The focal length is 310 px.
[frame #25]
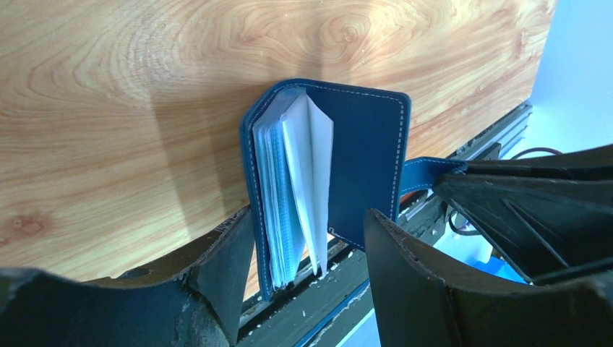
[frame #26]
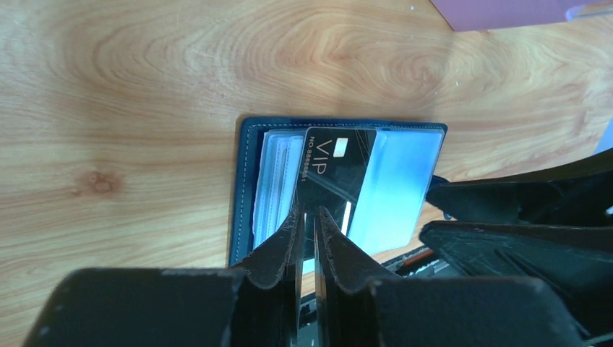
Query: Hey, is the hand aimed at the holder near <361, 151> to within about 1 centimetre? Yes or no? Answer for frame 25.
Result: No.
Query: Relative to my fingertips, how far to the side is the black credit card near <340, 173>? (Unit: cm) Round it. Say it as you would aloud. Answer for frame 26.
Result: Two centimetres right.
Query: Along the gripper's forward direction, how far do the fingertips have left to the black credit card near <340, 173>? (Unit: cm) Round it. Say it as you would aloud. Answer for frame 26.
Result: Four centimetres.
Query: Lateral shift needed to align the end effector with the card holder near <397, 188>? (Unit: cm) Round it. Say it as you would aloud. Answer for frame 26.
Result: Six centimetres right.
